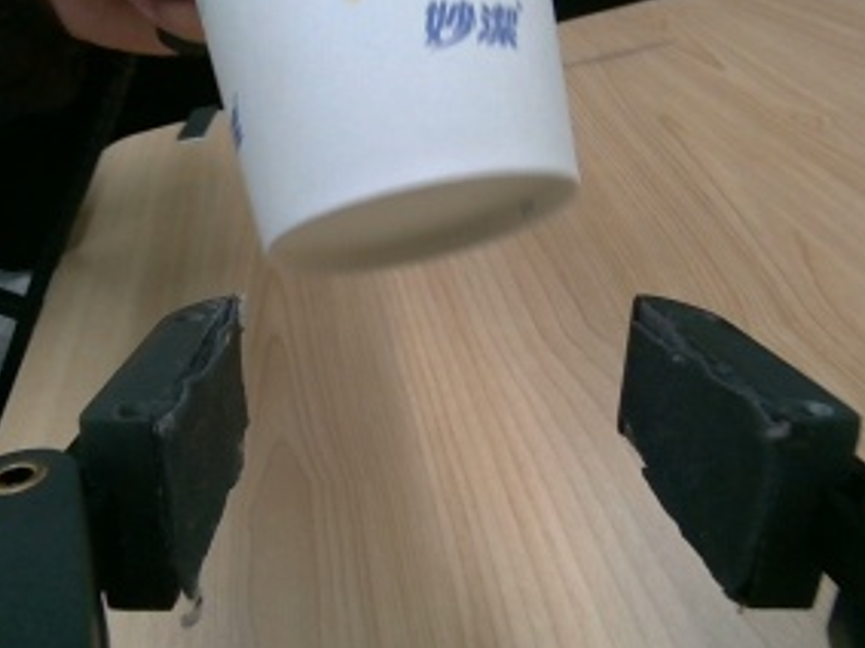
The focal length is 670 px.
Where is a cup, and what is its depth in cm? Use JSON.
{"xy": [408, 126], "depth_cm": 8.9}
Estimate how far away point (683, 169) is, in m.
0.33
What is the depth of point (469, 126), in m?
0.09
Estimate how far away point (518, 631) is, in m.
0.18
